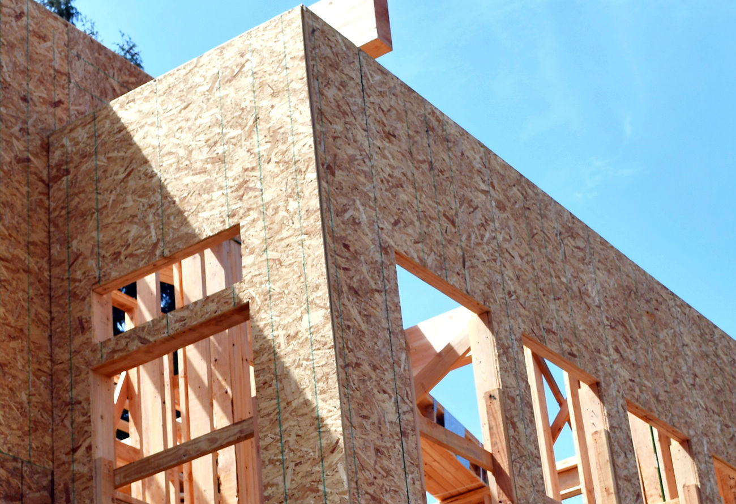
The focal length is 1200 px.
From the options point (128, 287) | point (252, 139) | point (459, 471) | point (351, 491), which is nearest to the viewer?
point (351, 491)

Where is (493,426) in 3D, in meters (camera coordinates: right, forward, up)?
(1.04, 9.98, -1.44)

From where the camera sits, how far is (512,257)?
11.2 meters

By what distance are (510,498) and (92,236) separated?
160 inches

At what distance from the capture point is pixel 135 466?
9219mm

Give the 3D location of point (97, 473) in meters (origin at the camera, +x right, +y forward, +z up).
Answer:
(-2.06, 9.16, -1.68)

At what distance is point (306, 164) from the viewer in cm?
913

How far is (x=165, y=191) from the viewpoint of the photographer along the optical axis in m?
9.84

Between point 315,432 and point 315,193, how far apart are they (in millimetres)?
1814

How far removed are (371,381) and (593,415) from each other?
12.4 feet

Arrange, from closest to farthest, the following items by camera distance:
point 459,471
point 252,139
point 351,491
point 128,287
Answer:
point 351,491 < point 252,139 < point 459,471 < point 128,287

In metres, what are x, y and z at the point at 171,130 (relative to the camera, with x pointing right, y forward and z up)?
(-1.64, 10.07, 1.02)

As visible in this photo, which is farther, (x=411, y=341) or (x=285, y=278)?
(x=411, y=341)

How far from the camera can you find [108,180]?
10.2 m

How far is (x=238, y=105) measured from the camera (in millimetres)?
9750

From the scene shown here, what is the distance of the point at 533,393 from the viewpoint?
472 inches

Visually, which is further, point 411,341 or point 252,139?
point 411,341

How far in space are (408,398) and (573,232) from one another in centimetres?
426

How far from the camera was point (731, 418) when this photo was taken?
47.3ft

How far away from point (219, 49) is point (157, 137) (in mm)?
910

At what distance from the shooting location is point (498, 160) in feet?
38.4

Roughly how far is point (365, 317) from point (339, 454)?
1207 mm
